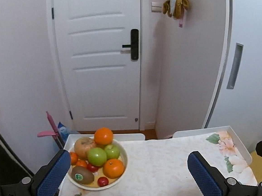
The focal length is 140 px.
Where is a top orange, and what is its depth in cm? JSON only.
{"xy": [103, 135], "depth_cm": 41.2}
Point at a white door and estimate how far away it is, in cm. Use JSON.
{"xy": [99, 64], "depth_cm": 115.2}
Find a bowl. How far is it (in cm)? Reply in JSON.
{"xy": [124, 154], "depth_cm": 41.6}
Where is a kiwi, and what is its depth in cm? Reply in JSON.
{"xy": [82, 175], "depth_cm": 32.2}
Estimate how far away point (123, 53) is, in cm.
111.3
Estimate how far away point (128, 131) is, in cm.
159.1
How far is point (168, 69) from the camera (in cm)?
100.0
